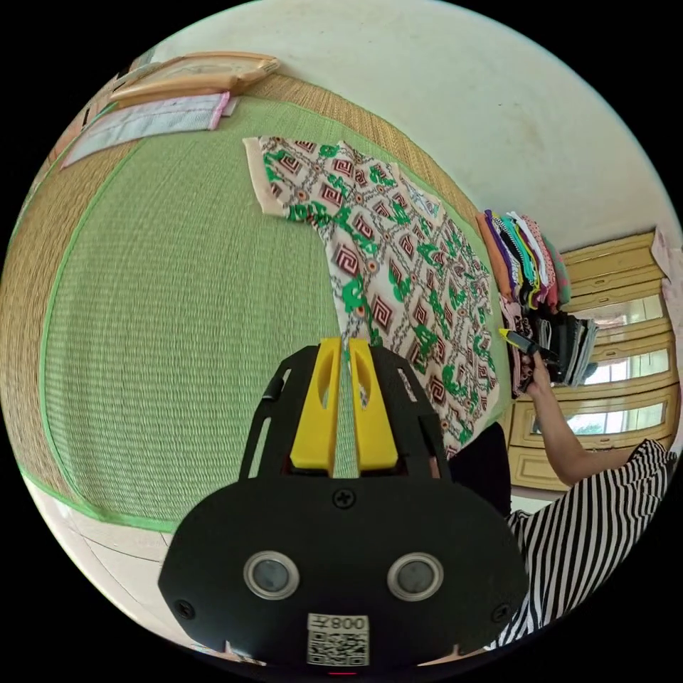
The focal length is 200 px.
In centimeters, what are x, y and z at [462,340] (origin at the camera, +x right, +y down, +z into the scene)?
(30.2, -1.7, 46.0)

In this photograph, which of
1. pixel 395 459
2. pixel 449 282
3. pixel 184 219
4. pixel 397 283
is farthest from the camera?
pixel 449 282

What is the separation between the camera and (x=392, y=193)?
0.390 metres

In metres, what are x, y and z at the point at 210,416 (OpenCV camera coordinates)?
(-0.132, 0.069, 0.167)

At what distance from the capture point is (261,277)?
0.220 meters

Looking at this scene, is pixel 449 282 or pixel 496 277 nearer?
pixel 449 282

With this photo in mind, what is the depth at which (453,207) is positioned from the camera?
627 millimetres

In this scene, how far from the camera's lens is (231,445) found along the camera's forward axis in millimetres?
171

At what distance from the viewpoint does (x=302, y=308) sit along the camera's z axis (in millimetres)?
243

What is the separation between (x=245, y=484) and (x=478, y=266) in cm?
86.8

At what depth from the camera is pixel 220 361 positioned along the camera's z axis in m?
0.182

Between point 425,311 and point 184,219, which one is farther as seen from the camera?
point 425,311

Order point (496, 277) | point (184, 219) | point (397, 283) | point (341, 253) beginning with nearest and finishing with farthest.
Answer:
point (184, 219) → point (341, 253) → point (397, 283) → point (496, 277)

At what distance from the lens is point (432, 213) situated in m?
0.497

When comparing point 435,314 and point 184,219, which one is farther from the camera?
point 435,314

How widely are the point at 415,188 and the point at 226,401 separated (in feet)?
2.296

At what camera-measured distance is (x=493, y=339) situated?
2.042 ft

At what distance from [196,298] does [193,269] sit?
0.037 meters

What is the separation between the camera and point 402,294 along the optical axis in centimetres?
35.4

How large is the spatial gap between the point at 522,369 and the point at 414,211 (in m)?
0.863

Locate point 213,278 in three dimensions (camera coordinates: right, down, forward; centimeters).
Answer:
(-14.6, -7.7, 18.9)

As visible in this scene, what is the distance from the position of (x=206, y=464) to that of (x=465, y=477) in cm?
60.4

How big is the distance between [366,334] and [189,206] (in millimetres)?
303
